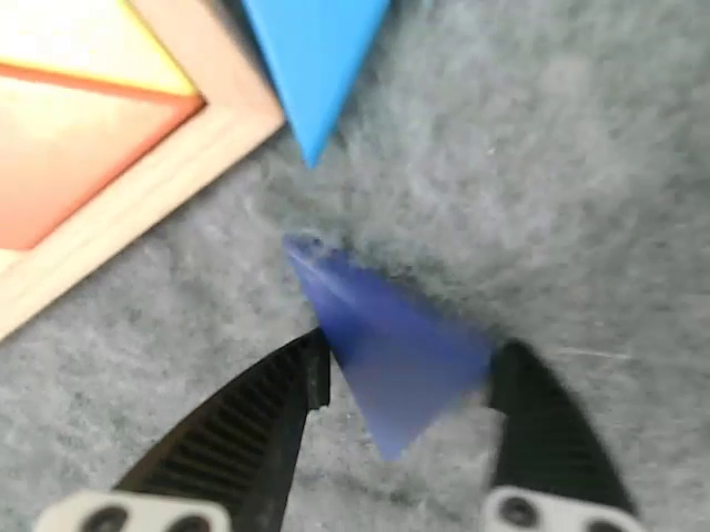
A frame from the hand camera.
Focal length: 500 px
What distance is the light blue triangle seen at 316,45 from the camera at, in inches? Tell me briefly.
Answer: From the lens, the light blue triangle seen at 316,45 is about 2.9in away.
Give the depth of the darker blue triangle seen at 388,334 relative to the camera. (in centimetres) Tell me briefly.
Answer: From the viewpoint of this photo, the darker blue triangle seen at 388,334 is 10.8cm away.
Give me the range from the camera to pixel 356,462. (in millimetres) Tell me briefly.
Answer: From the lens, pixel 356,462 is about 132mm away.
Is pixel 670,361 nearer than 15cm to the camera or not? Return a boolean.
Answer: True
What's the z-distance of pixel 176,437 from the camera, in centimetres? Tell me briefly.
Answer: The estimated depth of pixel 176,437 from the camera is 8.7cm.
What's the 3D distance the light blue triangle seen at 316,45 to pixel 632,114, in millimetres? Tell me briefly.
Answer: The distance of the light blue triangle seen at 316,45 from pixel 632,114 is about 55mm.
